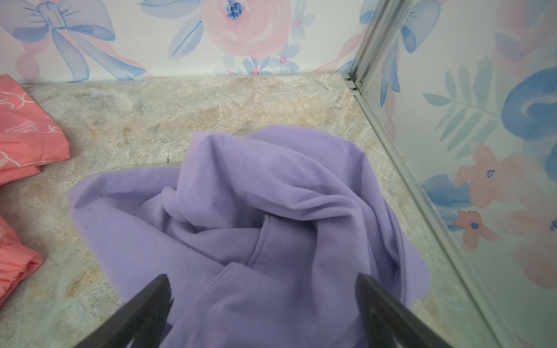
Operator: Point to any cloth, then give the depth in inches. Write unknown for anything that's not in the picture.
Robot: 271,210, 6 inches
